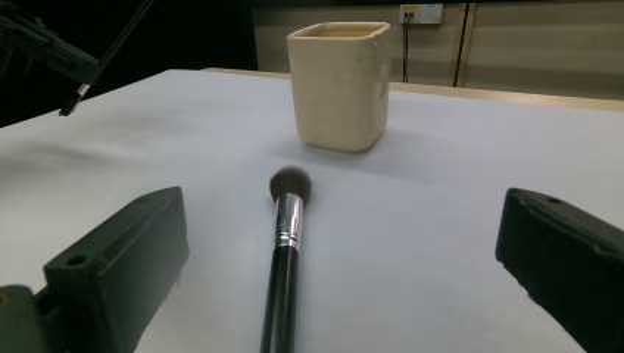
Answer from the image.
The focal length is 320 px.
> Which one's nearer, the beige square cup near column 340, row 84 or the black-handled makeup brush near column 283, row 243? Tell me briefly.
It looks like the black-handled makeup brush is nearer.
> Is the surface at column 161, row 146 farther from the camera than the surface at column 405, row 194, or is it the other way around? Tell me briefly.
The surface at column 161, row 146.
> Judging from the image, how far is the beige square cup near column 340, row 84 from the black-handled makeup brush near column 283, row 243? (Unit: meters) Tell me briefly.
Estimated: 0.148 m.
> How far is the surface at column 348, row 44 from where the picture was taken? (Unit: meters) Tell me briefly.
It's roughly 0.257 m from the lens.
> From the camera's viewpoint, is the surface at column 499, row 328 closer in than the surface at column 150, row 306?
No.
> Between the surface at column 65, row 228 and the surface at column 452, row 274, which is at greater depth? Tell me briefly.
The surface at column 65, row 228.
